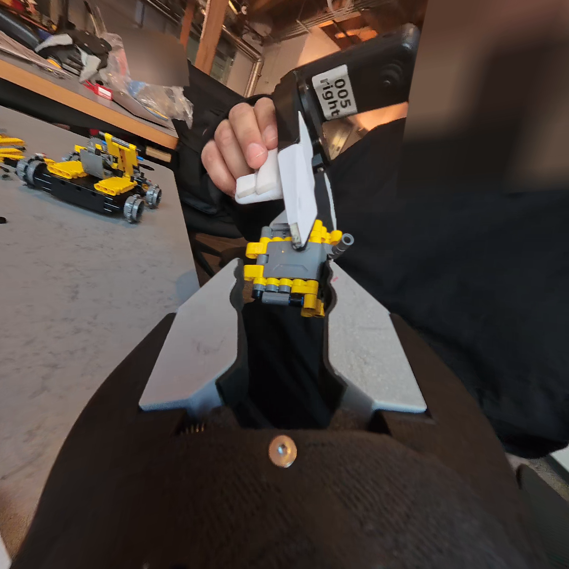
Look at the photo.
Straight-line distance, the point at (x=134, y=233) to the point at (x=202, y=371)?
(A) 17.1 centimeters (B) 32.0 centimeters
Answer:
B
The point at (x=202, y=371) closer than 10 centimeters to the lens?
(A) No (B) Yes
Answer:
B
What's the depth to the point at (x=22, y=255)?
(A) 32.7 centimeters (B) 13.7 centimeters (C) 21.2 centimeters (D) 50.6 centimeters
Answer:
C
